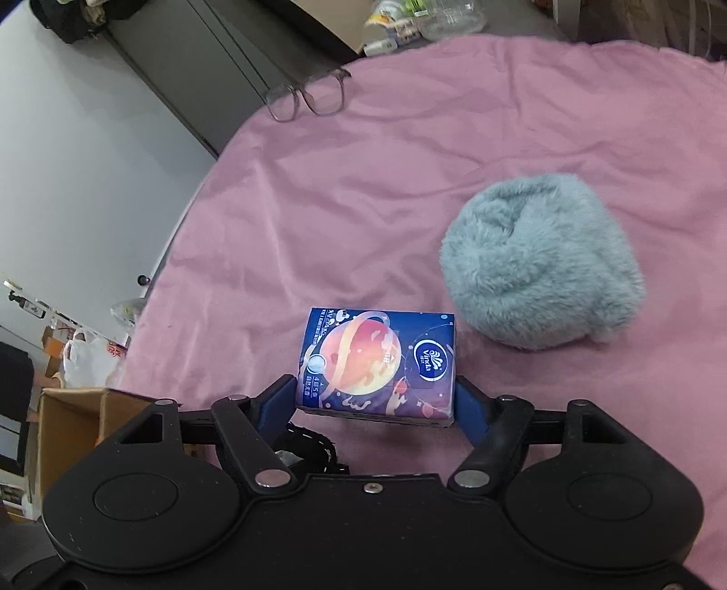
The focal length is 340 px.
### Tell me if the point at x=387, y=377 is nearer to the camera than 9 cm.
No

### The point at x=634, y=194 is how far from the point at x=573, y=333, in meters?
0.120 m

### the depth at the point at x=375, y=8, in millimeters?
556 mm

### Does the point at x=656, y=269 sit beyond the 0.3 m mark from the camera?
No

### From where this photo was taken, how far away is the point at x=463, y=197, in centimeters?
21.3 cm

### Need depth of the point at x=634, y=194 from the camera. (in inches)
6.2 in

